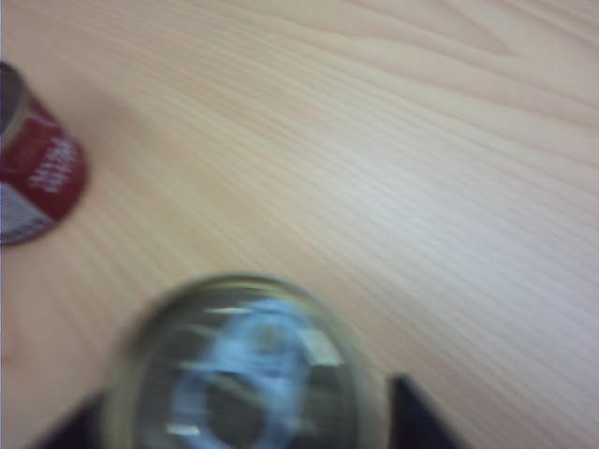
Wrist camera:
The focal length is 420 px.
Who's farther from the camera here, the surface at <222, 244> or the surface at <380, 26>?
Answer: surface at <380, 26>
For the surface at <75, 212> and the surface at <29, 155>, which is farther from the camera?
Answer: surface at <75, 212>
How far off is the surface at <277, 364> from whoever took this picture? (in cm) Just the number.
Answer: 9.4
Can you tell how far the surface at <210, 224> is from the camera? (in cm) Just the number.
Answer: 16.0
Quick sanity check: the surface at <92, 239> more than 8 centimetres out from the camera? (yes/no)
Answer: Yes.
